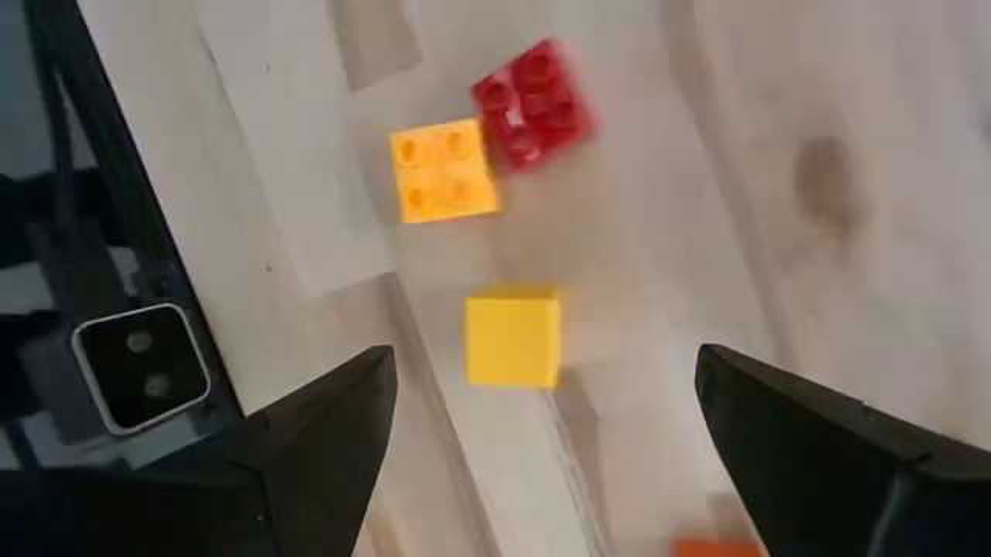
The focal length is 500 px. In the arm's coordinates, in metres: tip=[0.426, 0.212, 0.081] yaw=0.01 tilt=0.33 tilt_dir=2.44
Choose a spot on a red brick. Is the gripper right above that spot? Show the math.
Red brick: pixel (534, 102)
Spot straight below the gripper: (588, 296)
Offset right in the picture ≈ -0.016 m
Offset up in the picture ≈ 0.066 m
Picture right, in the arm's axes = (cos(yaw), sin(yaw)) = (cos(0.01), sin(0.01)) = (1.000, 0.010)
Picture up, in the arm's axes = (-sin(yaw), cos(yaw)) = (-0.010, 1.000)
Move = offset right × picture right + offset up × picture up = -0.016 × (1.000, 0.010) + 0.066 × (-0.010, 1.000) = (-0.017, 0.066) m
Target = tip + move = (0.426, 0.212) + (-0.017, 0.066) = (0.409, 0.278) m
Distance to move = √((-0.017)² + 0.066²) = 0.068 m
Lined up (within 0.02 m)? 0.068 ≥ 0.02, so no
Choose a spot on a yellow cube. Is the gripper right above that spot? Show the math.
Yellow cube: pixel (511, 341)
Spot straight below the gripper: (588, 296)
Offset right in the picture ≈ -0.022 m
Offset up in the picture ≈ -0.011 m
Picture right, in the arm's axes = (cos(yaw), sin(yaw)) = (cos(0.01), sin(0.01)) = (1.000, 0.010)
Picture up, in the arm's axes = (-sin(yaw), cos(yaw)) = (-0.010, 1.000)
Move = offset right × picture right + offset up × picture up = -0.022 × (1.000, 0.010) + (-0.011) × (-0.010, 1.000) = (-0.022, -0.011) m
Target = tip + move = (0.426, 0.212) + (-0.022, -0.011) = (0.404, 0.201) m
Distance to move = √((-0.022)² + (-0.011)²) = 0.025 m
Lined up (within 0.02 m)? 0.025 ≥ 0.02, so no
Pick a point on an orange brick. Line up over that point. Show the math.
Orange brick: pixel (445, 172)
Spot straight below the gripper: (588, 296)
Offset right in the picture ≈ -0.048 m
Offset up in the picture ≈ 0.044 m
Picture right, in the arm's axes = (cos(yaw), sin(yaw)) = (cos(0.01), sin(0.01)) = (1.000, 0.010)
Picture up, in the arm's axes = (-sin(yaw), cos(yaw)) = (-0.010, 1.000)
Move = offset right × picture right + offset up × picture up = -0.048 × (1.000, 0.010) + 0.044 × (-0.010, 1.000) = (-0.048, 0.044) m
Target = tip + move = (0.426, 0.212) + (-0.048, 0.044) = (0.378, 0.256) m
Distance to move = √((-0.048)² + 0.044²) = 0.065 m
Already lined up (within 0.02 m)? 0.065 ≥ 0.02, so no
